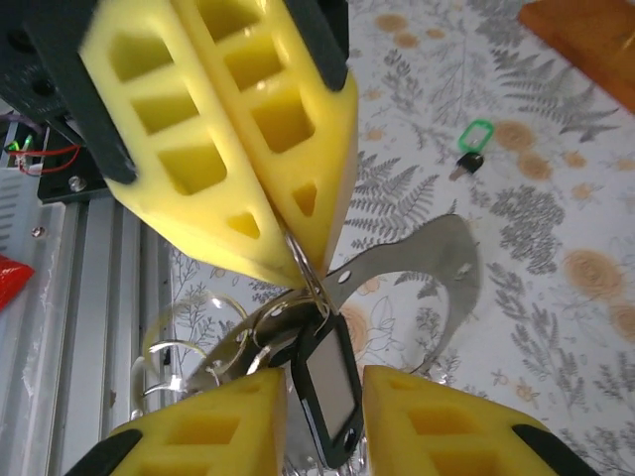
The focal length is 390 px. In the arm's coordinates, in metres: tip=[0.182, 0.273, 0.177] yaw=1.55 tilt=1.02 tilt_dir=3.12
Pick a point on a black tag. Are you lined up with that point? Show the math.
Black tag: at (327, 392)
Spot straight below the gripper: (325, 390)
Gap right in the image ~ 0.000 m
Gap up in the image ~ 0.001 m
Image right, in the arm's axes = (cos(yaw), sin(yaw)) = (cos(1.55), sin(1.55)) = (0.021, 1.000)
Image up, in the arm's axes = (-sin(yaw), cos(yaw)) = (-1.000, 0.021)
Move = gap right * image right + gap up * image up = 0.000 * (0.021, 1.000) + 0.001 * (-1.000, 0.021) = (-0.001, 0.000) m
Goal = tip + move = (0.182, 0.273) + (-0.001, 0.000) = (0.181, 0.273) m
Distance to move = sqrt((-0.001)**2 + 0.000**2) = 0.001 m
Lined up (within 0.02 m)? 0.001 < 0.02, so yes
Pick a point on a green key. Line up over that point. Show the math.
Green key: at (471, 146)
Spot straight below the gripper: (325, 390)
Gap right in the image ~ 0.140 m
Gap up in the image ~ 0.242 m
Image right, in the arm's axes = (cos(yaw), sin(yaw)) = (cos(1.55), sin(1.55)) = (0.021, 1.000)
Image up, in the arm's axes = (-sin(yaw), cos(yaw)) = (-1.000, 0.021)
Move = gap right * image right + gap up * image up = 0.140 * (0.021, 1.000) + 0.242 * (-1.000, 0.021) = (-0.239, 0.145) m
Goal = tip + move = (0.182, 0.273) + (-0.239, 0.145) = (-0.057, 0.418) m
Distance to move = sqrt((-0.239)**2 + 0.145**2) = 0.280 m
Lined up before the move (within 0.02 m)? 0.280 >= 0.02, so no
